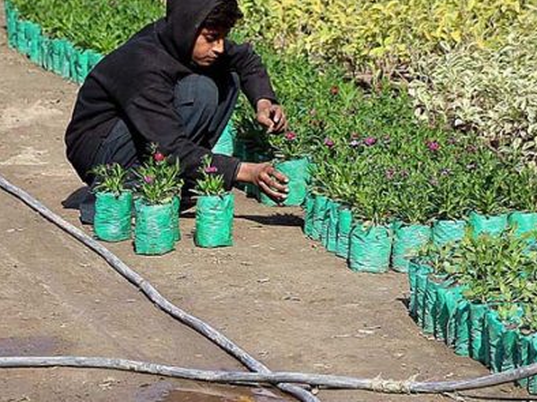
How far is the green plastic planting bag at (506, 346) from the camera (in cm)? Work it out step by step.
Edges: (507, 327), (504, 370)
Physical size ≈ 14.4 cm
Apparent size = √((507 − 504)² + (370 − 327)²) = 43 px
Focal length ≈ 2730 px
Depth = focal length × physical size / apparent size = 2730 × 14.4 / 43 = 914.2 cm
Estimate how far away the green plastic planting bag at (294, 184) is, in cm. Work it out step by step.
Edges: (292, 158), (292, 206)
Physical size ≈ 22.5 cm
Apparent size = 206 − 158 = 48 px
Depth = focal length × physical size / apparent size = 2730 × 22.5 / 48 = 1279.7 cm
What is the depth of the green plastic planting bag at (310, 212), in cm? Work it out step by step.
Edges: (310, 192), (310, 239)
Physical size ≈ 20.6 cm
Apparent size = 239 − 192 = 47 px
Depth = focal length × physical size / apparent size = 2730 × 20.6 / 47 = 1196.6 cm
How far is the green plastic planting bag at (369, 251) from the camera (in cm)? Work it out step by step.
Edges: (370, 223), (370, 273)
Physical size ≈ 20.1 cm
Apparent size = 273 − 223 = 50 px
Depth = focal length × physical size / apparent size = 2730 × 20.1 / 50 = 1097.5 cm
